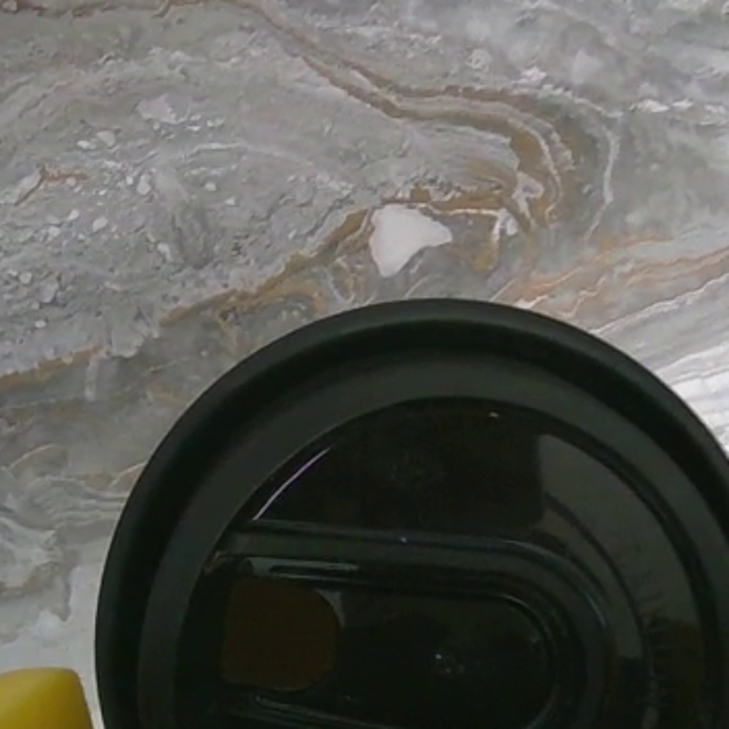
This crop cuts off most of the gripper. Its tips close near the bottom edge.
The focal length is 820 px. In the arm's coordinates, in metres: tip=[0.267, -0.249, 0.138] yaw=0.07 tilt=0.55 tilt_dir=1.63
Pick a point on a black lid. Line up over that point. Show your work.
Black lid: at (440, 616)
Where the gripper would land: (454, 712)
Gap right in the image ≈ -0.002 m
Gap up in the image ≈ 0.011 m
Image right, in the arm's axes = (cos(yaw), sin(yaw)) = (cos(0.07), sin(0.07)) = (0.998, 0.070)
Image up, in the arm's axes = (-sin(yaw), cos(yaw)) = (-0.070, 0.998)
Move = gap right · image right + gap up · image up = -0.002 · (0.998, 0.070) + 0.011 · (-0.070, 0.998) = (-0.003, 0.011) m
Target = tip + move = (0.267, -0.249) + (-0.003, 0.011) = (0.264, -0.238) m
Distance to move = √((-0.003)² + 0.011²) = 0.011 m
Lined up before moving (within 0.02 m)? 0.011 < 0.02, so yes
